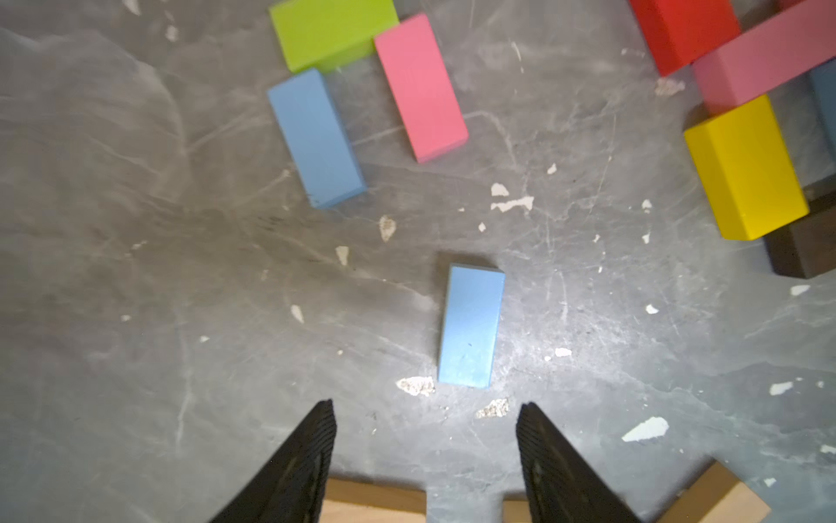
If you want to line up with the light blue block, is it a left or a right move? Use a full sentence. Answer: The light blue block is positioned to the gripper's right.
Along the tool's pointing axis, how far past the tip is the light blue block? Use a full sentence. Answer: Along where the gripper points, the separation between its tips and the light blue block is 6.1 centimeters.
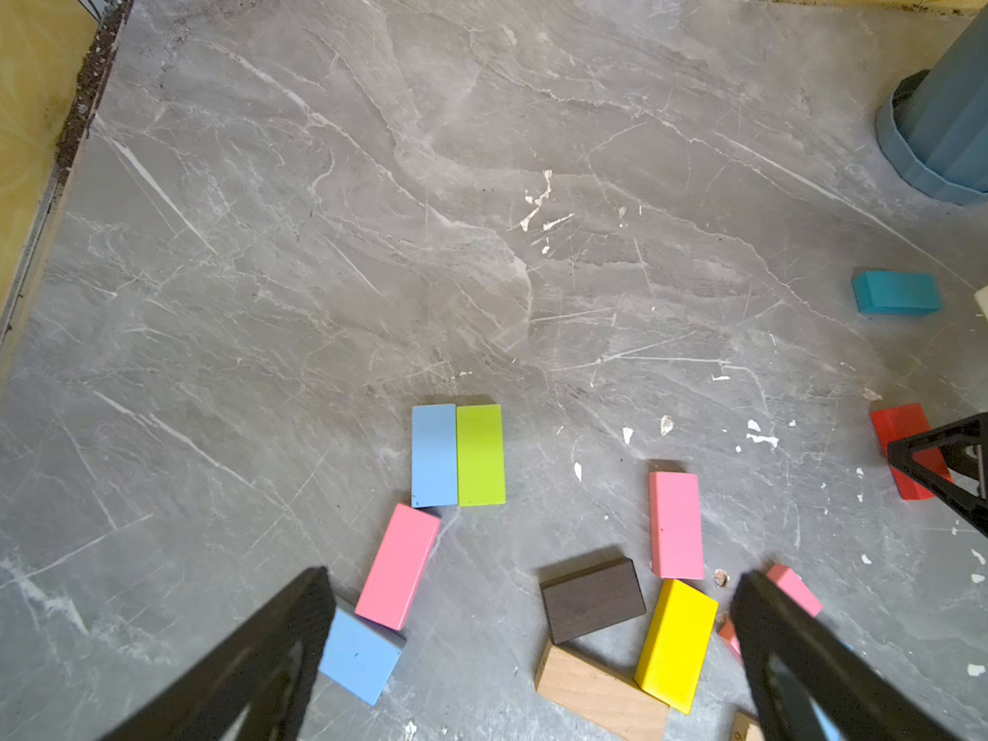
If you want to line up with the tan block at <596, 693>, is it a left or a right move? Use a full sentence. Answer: The tan block at <596, 693> is positioned to the gripper's right.
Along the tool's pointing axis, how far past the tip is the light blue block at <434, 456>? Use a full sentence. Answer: Along where the gripper points, the separation between its tips and the light blue block at <434, 456> is 14.9 centimeters.
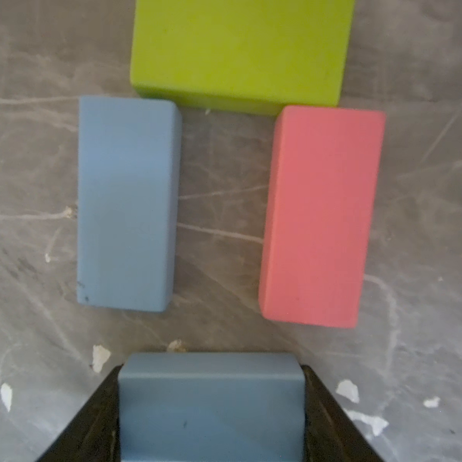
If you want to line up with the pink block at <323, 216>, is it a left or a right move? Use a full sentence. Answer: The pink block at <323, 216> is positioned to the gripper's right.
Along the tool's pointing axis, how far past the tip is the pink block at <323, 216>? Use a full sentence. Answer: Along where the gripper points, the separation between its tips and the pink block at <323, 216> is 0.7 centimeters.
